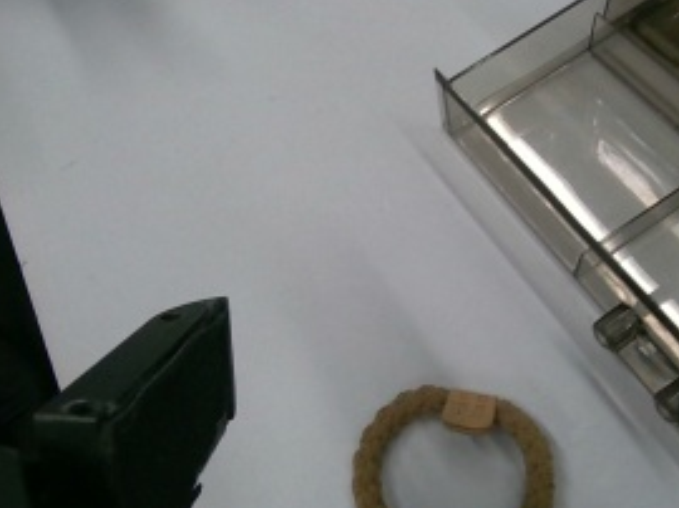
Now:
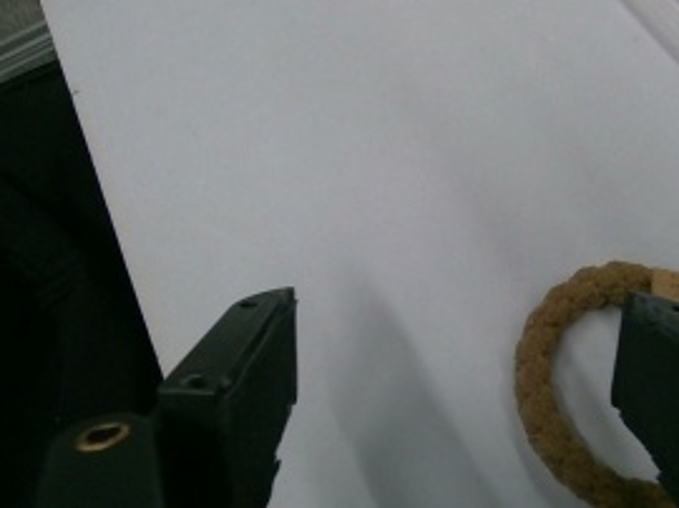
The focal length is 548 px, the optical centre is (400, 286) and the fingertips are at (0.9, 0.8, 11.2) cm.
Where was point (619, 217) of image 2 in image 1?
[431, 349]
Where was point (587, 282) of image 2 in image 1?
[403, 404]
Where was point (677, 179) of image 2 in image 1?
[473, 316]
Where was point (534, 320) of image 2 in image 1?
[365, 435]
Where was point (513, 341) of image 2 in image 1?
[352, 451]
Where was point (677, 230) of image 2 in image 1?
[472, 356]
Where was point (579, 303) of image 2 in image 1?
[398, 420]
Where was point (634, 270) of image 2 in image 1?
[436, 392]
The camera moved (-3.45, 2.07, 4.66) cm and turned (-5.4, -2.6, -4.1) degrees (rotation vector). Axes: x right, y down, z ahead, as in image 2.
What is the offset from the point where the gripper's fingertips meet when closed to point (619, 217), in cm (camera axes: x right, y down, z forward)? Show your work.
Match in image 1: (431, 349)
Lens distortion: small
Corrected for the turn = (431, 349) rotated by (5.4, 2.6, 4.1) degrees = (453, 300)
Parallax in x = 453 - 619 = -166 px
Pixels from centre = 453 - 400 = 53 px
Depth = (focal length · move right - pixels from centre · move ahead) / parallax = (548 · (-3.45) - 53 · 4.66) / (-166) = (-1890.6 - 246.98) / (-166) = -2137.58 / (-166) = 12.9 cm
Right of the camera = (x - centre x) · depth / focal length = (619 - 400) · 12.9 / 548 = 5.2 cm
Down from the camera = (y - centre y) · depth / focal length = (217 - 286) · 12.9 / 548 = -1.6 cm
Offset = (right, down, depth) - fingertips = (5.2, -1.6, 12.9) - (0.9, 0.8, 11.2) = (4.3, -2.4, 1.7) cm
Would the fingertips close on that exact spot? no
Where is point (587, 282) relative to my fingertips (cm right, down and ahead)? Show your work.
Match in image 1: (403, 404)
Lens distortion: small
Corrected for the turn = (403, 404) rotated by (5.4, 2.6, 4.1) degrees = (421, 352)
Parallax in x = 421 - 587 = -166 px
Pixels from centre = 421 - 400 = 21 px
Depth = (focal length · move right - pixels from centre · move ahead) / parallax = (548 · (-3.45) - 21 · 4.66) / (-166) = (-1890.6 - 97.86) / (-166) = -1988.46 / (-166) = 12.0 cm
Right of the camera = (x - centre x) · depth / focal length = (587 - 400) · 12.0 / 548 = 4.1 cm
Down from the camera = (y - centre y) · depth / focal length = (282 - 286) · 12.0 / 548 = -0.1 cm
Offset = (right, down, depth) - fingertips = (4.1, -0.1, 12.0) - (0.9, 0.8, 11.2) = (3.2, -0.9, 0.8) cm
Would the fingertips close on that exact spot? maybe
